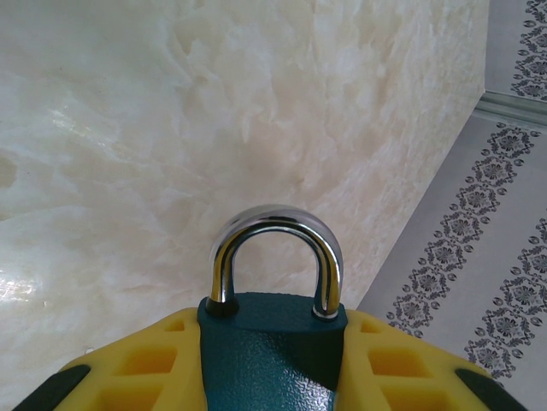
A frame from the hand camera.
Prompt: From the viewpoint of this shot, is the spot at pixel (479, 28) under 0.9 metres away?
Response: yep

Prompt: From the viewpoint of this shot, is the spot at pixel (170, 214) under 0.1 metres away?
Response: nope

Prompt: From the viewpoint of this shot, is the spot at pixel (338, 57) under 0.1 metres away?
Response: nope

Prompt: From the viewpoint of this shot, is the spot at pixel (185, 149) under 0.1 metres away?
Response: nope

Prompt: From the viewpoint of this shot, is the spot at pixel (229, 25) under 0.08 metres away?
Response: nope

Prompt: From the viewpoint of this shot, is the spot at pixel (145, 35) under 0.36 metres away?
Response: yep

